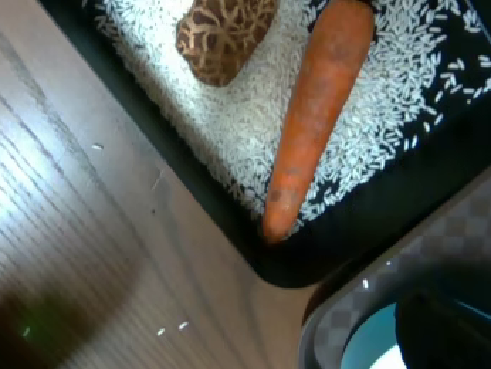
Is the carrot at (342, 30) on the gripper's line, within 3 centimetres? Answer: no
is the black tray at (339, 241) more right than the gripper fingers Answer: yes
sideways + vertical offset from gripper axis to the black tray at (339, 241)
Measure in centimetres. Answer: right: 8.7 centimetres and down: 8.2 centimetres
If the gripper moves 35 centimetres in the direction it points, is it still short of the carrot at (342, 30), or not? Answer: no
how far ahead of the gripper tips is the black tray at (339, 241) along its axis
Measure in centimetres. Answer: 13.3 centimetres
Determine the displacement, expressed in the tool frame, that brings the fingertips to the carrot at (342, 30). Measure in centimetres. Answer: right: 7.6 centimetres, up: 2.8 centimetres and forward: 14.8 centimetres
